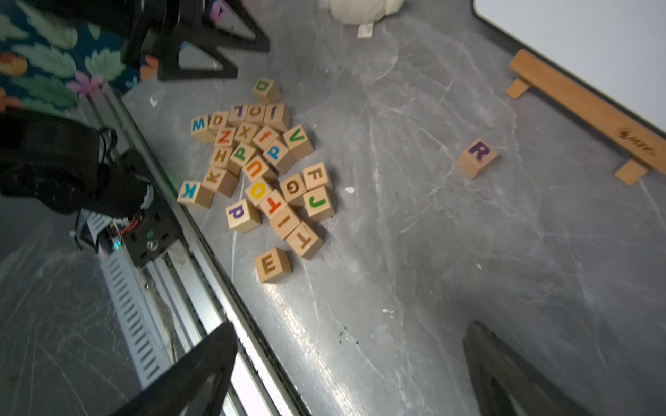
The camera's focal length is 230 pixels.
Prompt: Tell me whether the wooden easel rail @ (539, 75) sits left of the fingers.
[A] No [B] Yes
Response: A

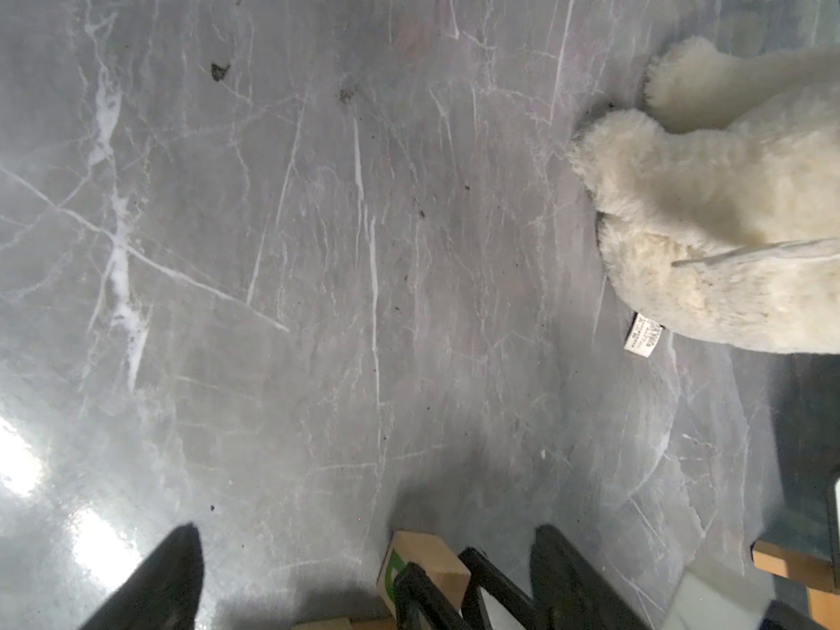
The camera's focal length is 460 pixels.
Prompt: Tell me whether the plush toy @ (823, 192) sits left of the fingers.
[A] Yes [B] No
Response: B

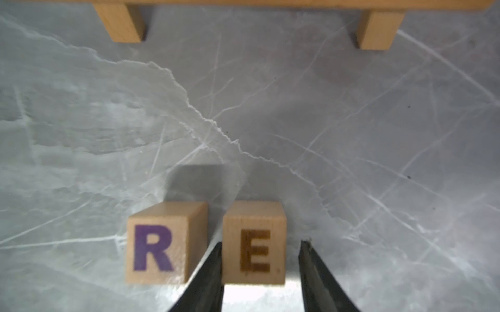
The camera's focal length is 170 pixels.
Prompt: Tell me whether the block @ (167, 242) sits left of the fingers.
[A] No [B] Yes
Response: B

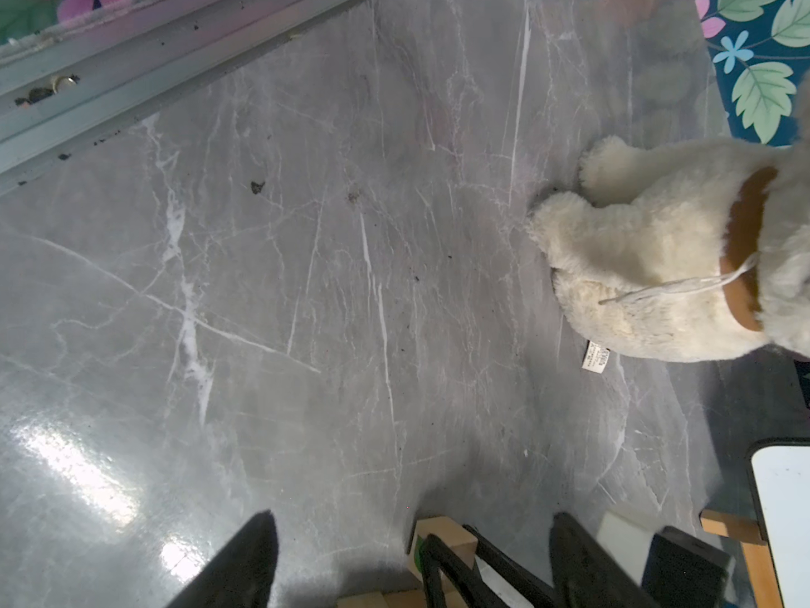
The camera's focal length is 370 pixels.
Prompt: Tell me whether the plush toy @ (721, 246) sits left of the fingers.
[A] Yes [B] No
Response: B

